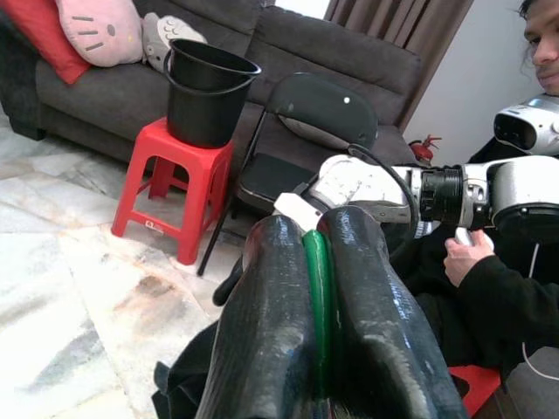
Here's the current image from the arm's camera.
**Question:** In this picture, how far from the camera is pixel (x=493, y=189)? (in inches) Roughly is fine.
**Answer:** 14 in

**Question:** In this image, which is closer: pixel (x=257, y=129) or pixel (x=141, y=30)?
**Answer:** Pixel (x=257, y=129)

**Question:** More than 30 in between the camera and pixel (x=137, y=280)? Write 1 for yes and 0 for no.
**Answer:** 1

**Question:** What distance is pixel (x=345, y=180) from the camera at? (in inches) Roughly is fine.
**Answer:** 15 in

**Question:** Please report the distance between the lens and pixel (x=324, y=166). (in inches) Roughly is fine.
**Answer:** 16 in

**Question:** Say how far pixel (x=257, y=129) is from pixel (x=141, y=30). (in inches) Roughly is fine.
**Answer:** 31 in

